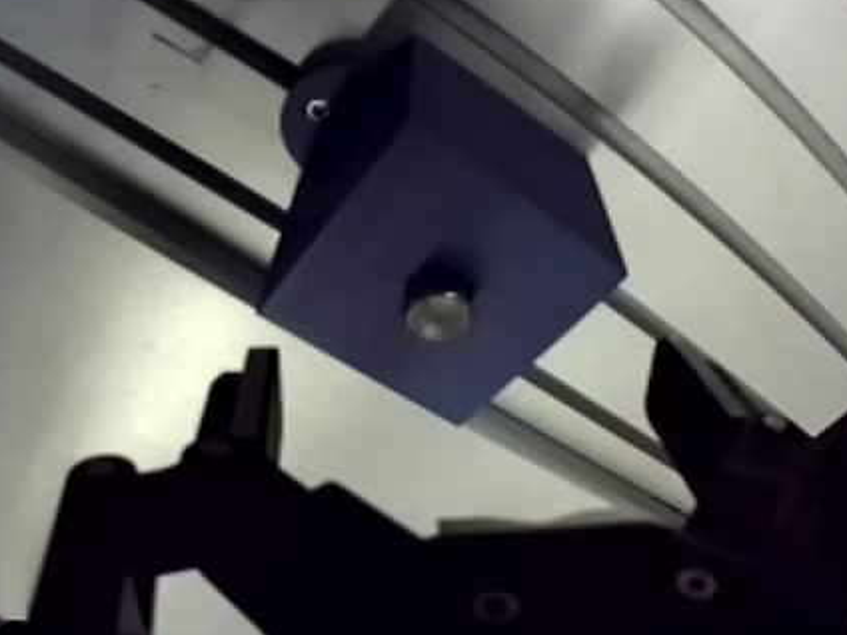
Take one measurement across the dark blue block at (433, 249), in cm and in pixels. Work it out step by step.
Actual size ~ 9.5 cm
Edge pixels: (351, 364), (529, 116)
Size in the image = sqrt((529 - 351)**2 + (364 - 116)**2) = 305 px
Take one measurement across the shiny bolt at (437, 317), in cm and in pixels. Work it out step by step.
Actual size ~ 1.7 cm
Edge pixels: (406, 317), (470, 317)
Size in the image = 470 - 406 = 64 px
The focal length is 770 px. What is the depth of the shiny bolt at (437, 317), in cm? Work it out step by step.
Depth = focal length * actual size / size in the image = 770 * 1.7 / 64 = 20.5 cm
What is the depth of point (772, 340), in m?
0.288
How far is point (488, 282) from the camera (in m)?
0.201
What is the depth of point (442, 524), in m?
0.362
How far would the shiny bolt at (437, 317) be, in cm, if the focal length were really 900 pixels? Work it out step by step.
Depth = focal length * actual size / size in the image = 900 * 1.7 / 64 = 23.9 cm
